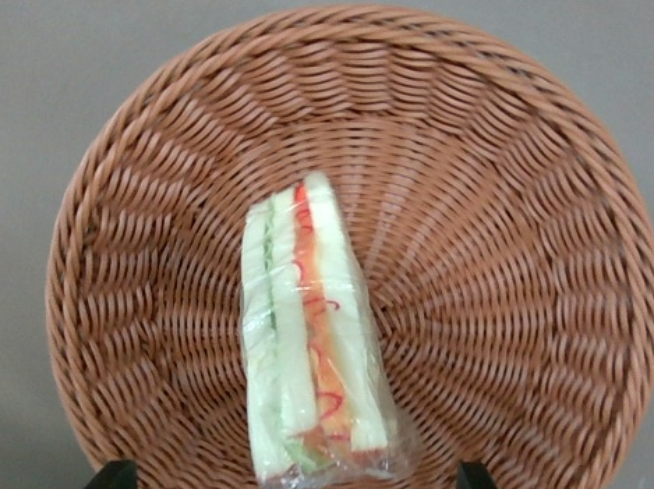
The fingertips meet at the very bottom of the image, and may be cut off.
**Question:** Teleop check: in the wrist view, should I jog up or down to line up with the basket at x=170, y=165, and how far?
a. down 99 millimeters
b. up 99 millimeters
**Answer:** b.

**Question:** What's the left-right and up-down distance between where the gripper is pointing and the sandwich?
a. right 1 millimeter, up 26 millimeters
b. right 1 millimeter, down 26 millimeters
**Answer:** a.

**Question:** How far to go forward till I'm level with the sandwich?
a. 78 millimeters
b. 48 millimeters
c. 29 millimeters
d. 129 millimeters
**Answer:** b.

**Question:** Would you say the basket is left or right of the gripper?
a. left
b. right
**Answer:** a.

